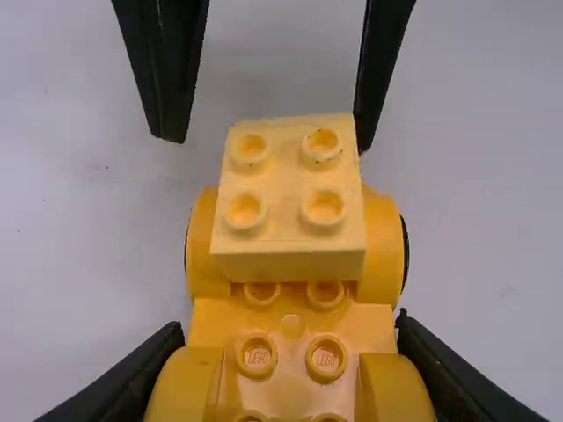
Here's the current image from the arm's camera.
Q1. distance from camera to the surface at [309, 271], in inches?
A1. 3.0 inches

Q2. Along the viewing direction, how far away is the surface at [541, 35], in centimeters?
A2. 20.4 centimeters

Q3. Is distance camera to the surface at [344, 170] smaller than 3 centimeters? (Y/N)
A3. N

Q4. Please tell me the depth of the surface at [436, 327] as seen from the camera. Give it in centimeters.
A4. 10.6 centimeters

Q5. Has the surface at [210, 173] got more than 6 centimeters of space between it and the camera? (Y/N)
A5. Y

